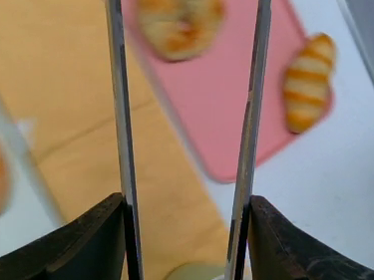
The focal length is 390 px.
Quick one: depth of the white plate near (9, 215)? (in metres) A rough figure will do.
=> About 0.37 m from the camera.
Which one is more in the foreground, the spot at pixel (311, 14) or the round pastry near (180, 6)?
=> The round pastry near (180, 6) sits closer.
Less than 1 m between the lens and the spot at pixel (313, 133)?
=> yes
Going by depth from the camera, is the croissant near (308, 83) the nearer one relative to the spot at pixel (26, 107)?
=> no
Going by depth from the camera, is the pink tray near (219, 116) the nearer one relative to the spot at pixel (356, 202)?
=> yes
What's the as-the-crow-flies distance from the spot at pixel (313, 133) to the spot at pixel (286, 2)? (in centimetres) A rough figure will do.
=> ~18 cm
